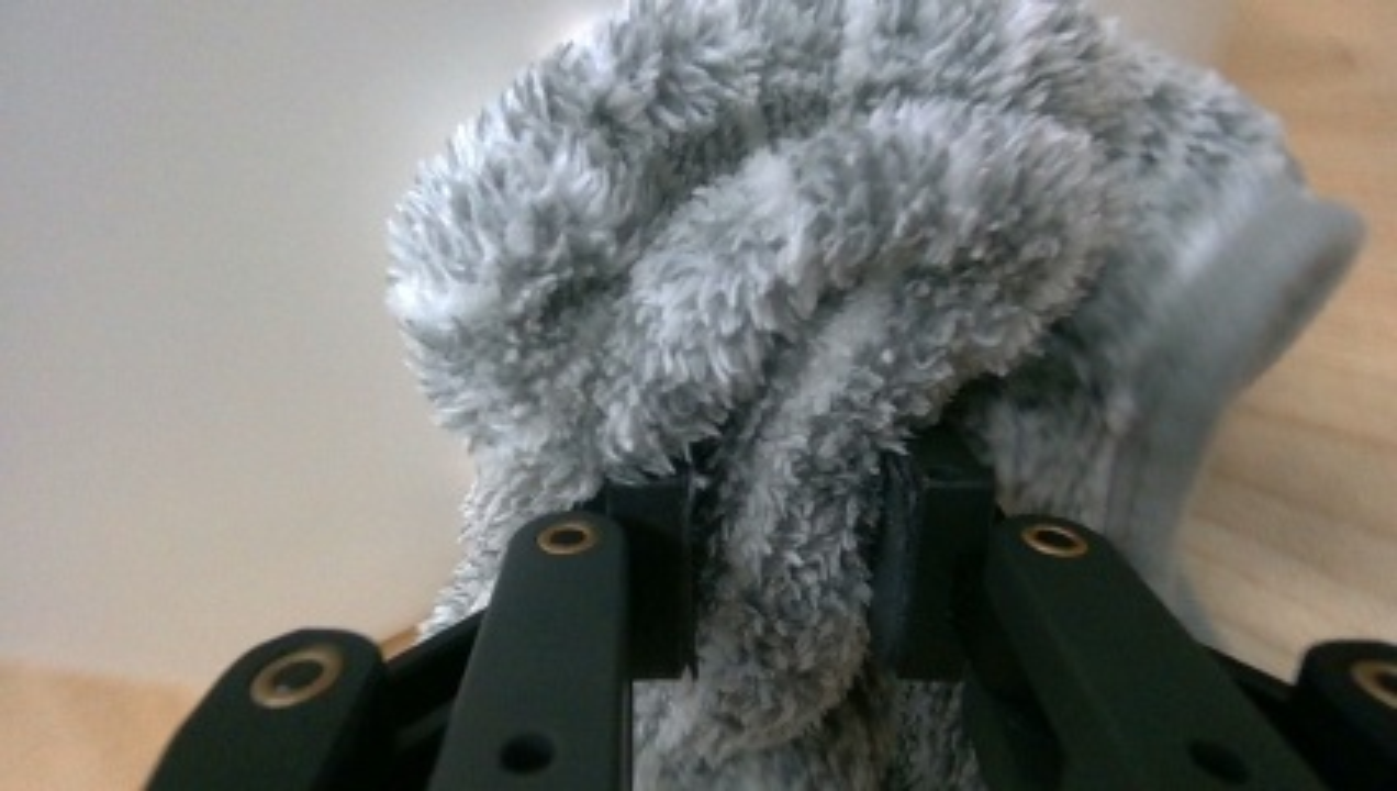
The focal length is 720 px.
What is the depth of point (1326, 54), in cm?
16.4
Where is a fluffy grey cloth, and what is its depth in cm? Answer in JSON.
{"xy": [825, 262], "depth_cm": 7.3}
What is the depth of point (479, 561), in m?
0.089
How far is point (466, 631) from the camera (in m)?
0.070
